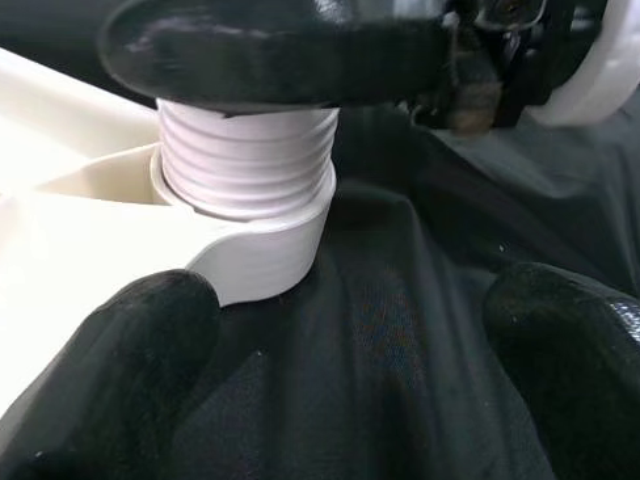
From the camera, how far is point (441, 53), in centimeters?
9.2 centimeters

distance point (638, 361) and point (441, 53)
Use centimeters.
5.7 centimeters

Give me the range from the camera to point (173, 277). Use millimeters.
90 millimeters

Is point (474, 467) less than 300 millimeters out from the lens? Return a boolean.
true

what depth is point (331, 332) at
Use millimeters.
171 millimeters

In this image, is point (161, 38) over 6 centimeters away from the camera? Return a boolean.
true

